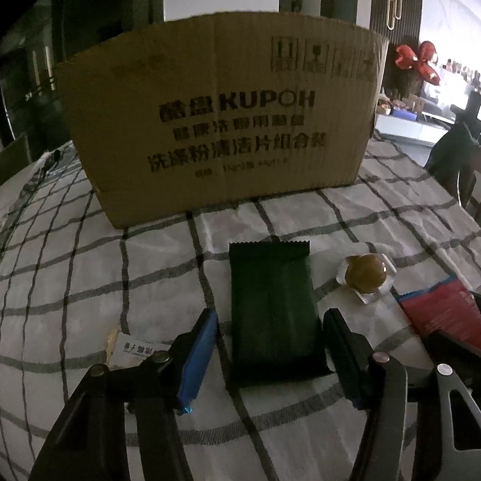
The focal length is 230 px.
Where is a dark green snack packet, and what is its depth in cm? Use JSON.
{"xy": [278, 343], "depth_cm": 10.8}
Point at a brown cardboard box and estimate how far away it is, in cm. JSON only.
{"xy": [195, 112], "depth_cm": 11.5}
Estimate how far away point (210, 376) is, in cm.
10.2
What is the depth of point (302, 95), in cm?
12.4
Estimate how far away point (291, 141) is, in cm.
15.3
